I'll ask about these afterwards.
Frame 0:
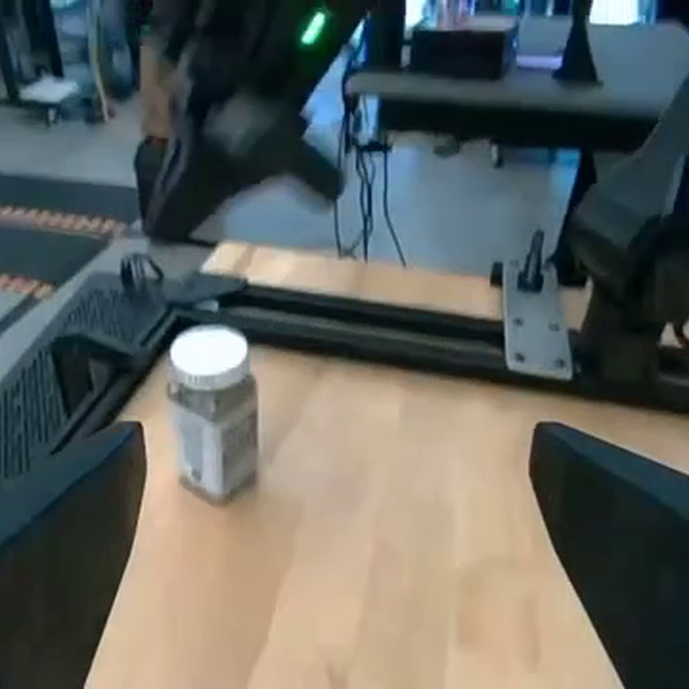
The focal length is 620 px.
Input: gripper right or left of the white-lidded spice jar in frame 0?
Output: right
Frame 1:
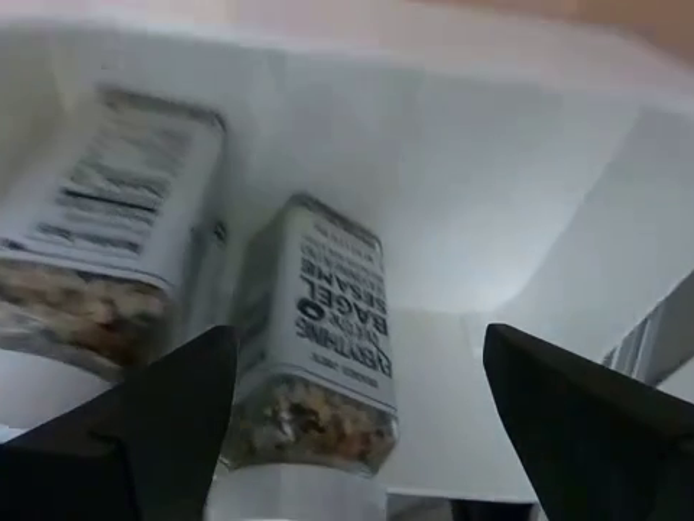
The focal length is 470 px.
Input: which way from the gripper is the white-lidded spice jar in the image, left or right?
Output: left
